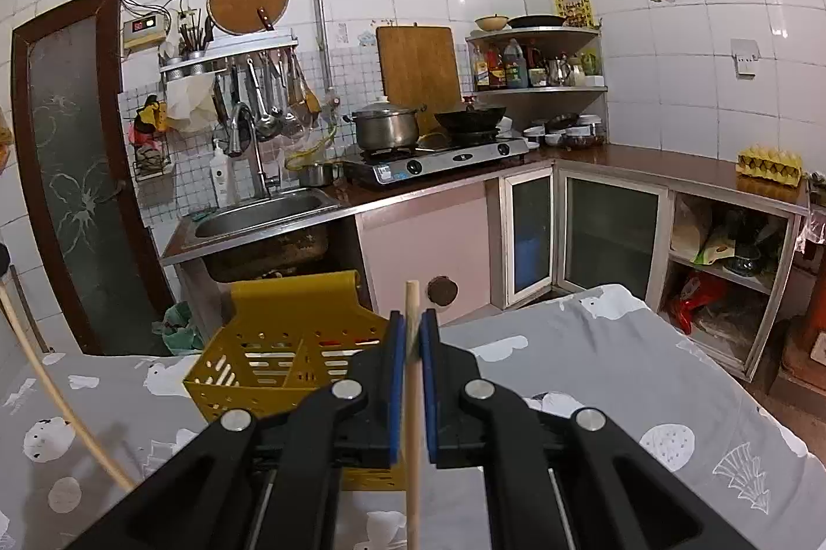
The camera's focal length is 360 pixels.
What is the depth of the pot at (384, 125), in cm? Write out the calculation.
Real span ≈ 18.1 cm
Edge pixels: (383, 101), (383, 150)
Span in the image = 150 - 101 = 49 px
Distance from the camera = focal length × real span / span in the image = 360 × 18.1 / 49 = 133.0 cm
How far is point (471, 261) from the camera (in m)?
1.44
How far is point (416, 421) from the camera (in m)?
0.10
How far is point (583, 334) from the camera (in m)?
0.38
